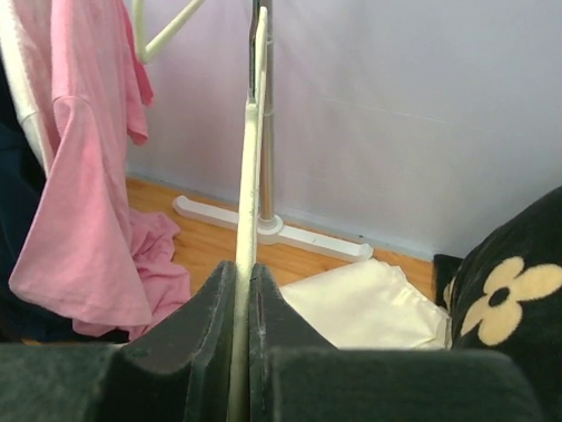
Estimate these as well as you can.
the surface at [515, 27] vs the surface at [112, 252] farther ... surface at [515, 27]
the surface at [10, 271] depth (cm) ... 38.3
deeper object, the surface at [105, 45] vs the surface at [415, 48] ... surface at [415, 48]
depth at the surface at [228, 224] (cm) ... 78.8
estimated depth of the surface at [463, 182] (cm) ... 69.0
